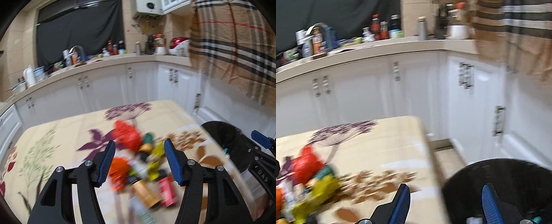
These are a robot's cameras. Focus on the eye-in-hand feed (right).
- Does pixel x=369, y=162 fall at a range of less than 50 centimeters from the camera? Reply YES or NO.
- YES
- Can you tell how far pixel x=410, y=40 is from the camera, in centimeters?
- The depth is 156.8 centimeters.
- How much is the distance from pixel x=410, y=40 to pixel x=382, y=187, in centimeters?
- Estimated: 151.5 centimeters.
